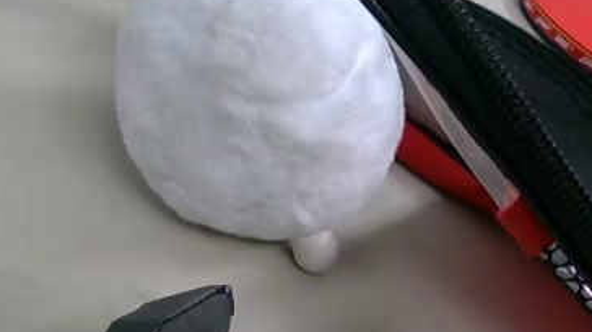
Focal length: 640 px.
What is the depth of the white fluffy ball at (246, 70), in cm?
13.7
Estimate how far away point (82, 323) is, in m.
0.127
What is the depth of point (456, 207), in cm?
20.0
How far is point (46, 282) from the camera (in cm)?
13.1
